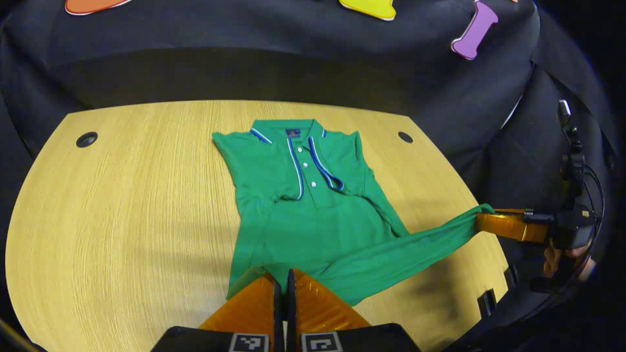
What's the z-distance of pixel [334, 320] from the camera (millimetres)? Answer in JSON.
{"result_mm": 73}
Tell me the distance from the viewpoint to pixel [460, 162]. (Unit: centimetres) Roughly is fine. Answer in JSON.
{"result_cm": 70}
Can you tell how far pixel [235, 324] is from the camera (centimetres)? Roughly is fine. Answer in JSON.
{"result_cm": 6}
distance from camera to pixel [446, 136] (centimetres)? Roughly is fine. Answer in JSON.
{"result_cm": 62}
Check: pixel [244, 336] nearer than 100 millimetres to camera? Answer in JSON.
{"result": true}
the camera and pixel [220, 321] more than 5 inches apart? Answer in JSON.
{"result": false}
